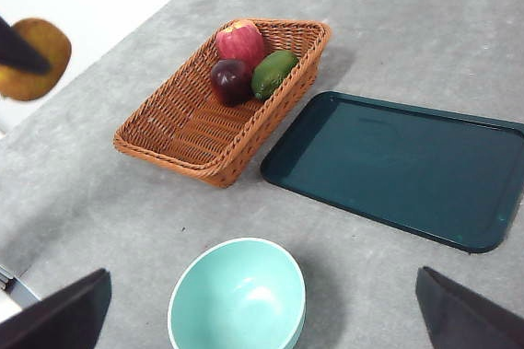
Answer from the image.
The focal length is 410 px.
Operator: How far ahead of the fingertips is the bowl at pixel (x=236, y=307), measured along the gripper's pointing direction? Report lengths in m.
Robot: around 0.215 meters
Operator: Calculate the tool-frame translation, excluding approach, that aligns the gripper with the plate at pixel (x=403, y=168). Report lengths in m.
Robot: right by 0.149 meters / down by 0.076 meters
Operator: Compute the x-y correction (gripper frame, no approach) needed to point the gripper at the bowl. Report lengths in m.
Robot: left by 0.026 meters / down by 0.178 meters
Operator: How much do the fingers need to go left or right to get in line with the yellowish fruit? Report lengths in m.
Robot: left by 0.159 meters
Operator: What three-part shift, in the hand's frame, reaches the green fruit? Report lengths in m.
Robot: right by 0.015 meters / up by 0.010 meters / forward by 0.445 meters
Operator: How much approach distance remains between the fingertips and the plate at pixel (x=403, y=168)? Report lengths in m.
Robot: around 0.313 meters
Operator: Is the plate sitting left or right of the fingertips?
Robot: right
